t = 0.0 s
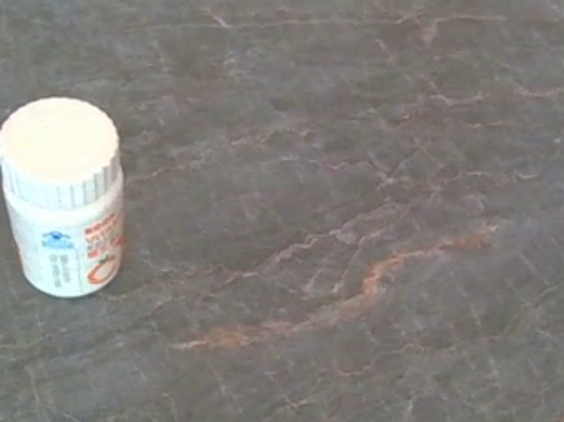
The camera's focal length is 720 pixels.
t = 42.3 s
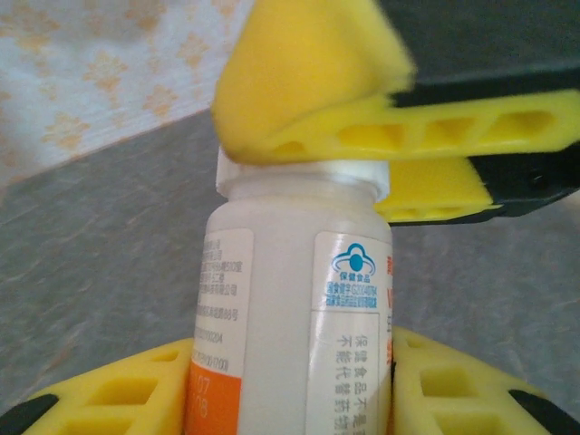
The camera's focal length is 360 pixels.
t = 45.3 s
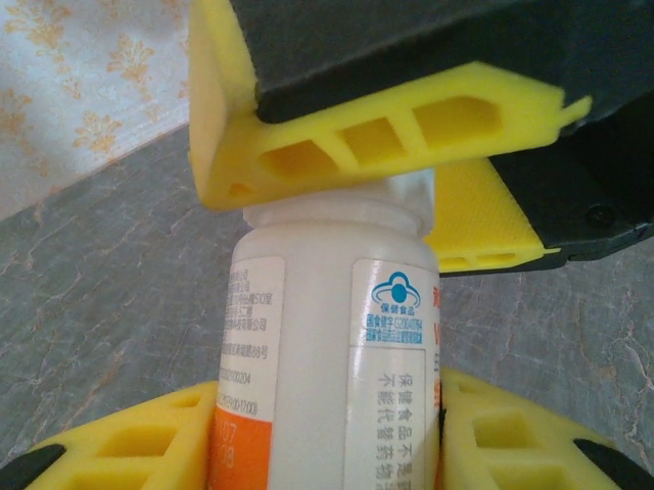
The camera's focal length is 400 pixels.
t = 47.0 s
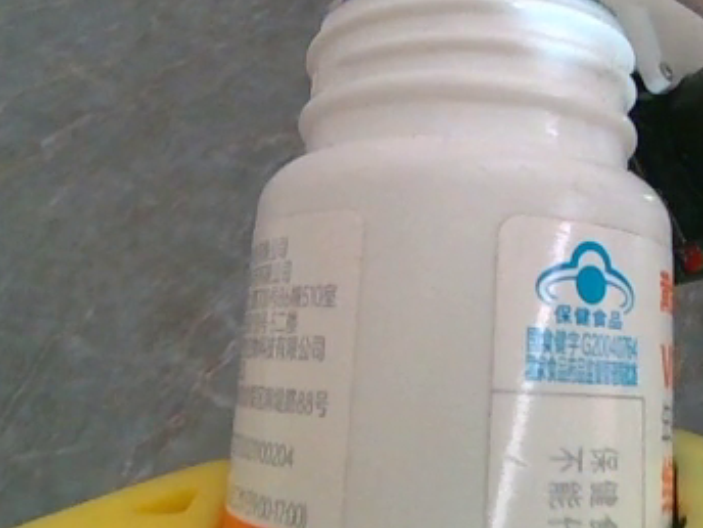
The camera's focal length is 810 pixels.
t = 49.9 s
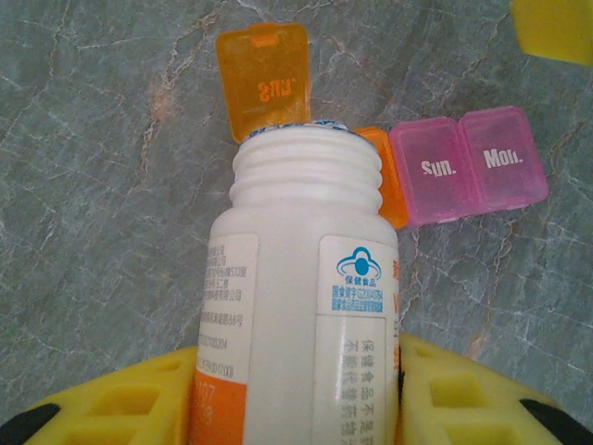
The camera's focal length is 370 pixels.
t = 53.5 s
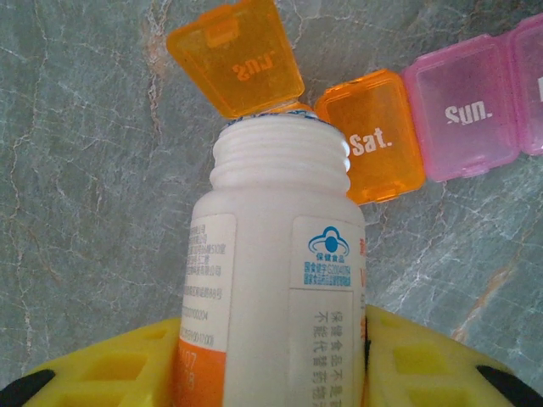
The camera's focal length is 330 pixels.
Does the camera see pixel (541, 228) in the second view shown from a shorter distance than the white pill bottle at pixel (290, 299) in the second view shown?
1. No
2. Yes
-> 1
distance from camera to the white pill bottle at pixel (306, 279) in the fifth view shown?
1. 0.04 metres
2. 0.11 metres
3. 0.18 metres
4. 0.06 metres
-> 4
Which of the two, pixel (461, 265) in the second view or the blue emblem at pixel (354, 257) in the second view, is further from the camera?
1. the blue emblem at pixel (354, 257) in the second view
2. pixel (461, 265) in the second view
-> 2
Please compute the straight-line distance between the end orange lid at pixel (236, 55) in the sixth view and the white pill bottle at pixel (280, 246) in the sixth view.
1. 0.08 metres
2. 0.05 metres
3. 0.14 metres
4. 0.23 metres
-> 2
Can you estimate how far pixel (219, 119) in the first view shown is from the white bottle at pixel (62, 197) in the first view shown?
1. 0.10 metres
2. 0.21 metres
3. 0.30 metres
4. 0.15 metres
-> 4
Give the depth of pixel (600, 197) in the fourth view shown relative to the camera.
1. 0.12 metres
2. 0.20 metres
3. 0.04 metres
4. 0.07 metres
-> 4
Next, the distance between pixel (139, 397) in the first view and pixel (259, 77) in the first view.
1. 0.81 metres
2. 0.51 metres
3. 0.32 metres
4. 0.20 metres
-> 4
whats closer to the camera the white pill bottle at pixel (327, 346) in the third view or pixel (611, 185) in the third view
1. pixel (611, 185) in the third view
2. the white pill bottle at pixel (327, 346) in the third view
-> 2
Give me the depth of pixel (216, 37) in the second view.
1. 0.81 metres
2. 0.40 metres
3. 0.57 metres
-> 3
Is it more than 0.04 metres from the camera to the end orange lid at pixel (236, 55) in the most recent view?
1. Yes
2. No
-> 1
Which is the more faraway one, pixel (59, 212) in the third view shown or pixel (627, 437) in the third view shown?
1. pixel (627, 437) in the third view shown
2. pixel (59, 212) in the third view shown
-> 2
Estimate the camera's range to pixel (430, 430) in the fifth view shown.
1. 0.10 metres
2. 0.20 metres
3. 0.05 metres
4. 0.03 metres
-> 3
